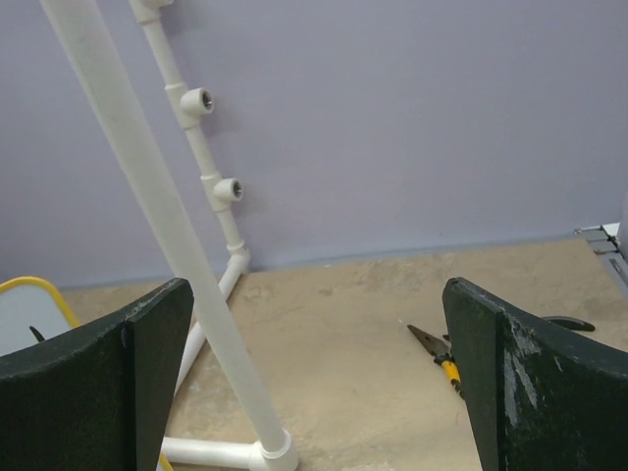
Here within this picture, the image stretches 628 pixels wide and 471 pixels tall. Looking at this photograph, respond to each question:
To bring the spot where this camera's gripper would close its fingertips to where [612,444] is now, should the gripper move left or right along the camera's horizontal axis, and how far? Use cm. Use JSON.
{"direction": "right", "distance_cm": 4.4}

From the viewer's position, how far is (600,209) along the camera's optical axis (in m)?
0.66

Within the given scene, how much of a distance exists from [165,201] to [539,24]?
0.52 meters

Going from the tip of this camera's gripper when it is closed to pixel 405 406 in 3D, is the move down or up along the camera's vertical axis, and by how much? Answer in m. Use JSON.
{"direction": "down", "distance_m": 0.168}

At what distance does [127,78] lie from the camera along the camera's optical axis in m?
0.25

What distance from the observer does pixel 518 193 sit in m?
0.66

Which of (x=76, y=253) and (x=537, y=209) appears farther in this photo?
(x=76, y=253)

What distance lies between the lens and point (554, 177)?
640 millimetres

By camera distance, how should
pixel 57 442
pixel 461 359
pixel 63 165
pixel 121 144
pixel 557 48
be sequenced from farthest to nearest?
pixel 63 165 > pixel 557 48 > pixel 121 144 > pixel 461 359 > pixel 57 442

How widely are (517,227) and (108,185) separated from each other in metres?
0.71

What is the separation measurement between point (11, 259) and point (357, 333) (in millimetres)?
765

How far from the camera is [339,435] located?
47.6cm

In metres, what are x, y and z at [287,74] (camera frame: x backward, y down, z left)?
(-0.616, -0.232, 0.037)

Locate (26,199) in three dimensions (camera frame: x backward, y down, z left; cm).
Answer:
(-80.9, -6.7, 54.2)

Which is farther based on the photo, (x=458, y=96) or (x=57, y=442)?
(x=458, y=96)

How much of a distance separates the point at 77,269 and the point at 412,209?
27.15 inches

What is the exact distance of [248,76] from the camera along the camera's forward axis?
2.051 ft

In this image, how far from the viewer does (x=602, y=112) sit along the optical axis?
58.0 centimetres

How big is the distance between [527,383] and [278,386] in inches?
19.69

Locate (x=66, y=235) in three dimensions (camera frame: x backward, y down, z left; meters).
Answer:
(-0.842, -0.001, 0.486)

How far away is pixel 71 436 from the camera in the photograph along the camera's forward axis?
0.253 ft

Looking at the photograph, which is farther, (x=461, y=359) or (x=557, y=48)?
(x=557, y=48)

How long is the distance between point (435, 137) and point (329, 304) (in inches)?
11.73

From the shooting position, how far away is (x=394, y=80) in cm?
59.9

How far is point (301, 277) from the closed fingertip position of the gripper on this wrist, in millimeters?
579

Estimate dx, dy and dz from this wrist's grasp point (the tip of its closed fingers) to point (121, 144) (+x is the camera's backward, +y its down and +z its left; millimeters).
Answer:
(-107, -82, 115)

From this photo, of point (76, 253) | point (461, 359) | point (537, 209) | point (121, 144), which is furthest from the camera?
point (76, 253)
